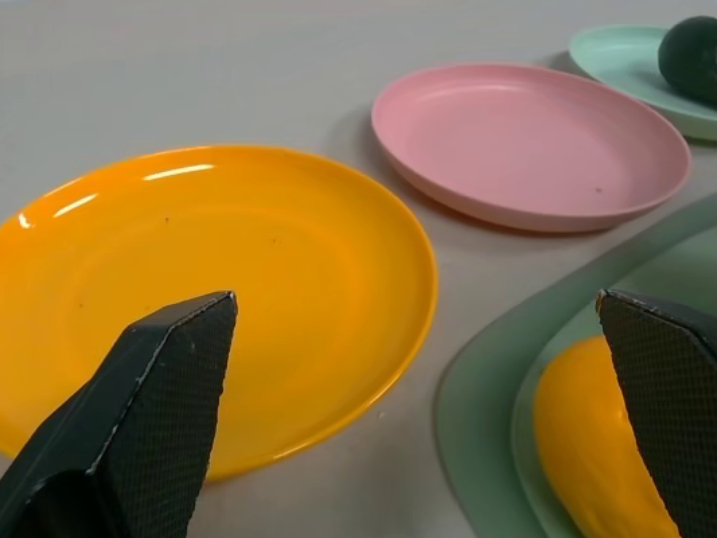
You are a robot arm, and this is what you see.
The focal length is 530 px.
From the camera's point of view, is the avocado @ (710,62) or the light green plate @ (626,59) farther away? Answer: the light green plate
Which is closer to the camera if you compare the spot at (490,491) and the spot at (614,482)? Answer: the spot at (614,482)
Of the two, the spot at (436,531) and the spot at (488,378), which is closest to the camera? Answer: the spot at (436,531)
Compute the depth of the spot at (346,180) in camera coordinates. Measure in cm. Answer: 28.2 cm
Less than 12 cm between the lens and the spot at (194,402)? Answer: yes
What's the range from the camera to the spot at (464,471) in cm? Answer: 17.6 cm
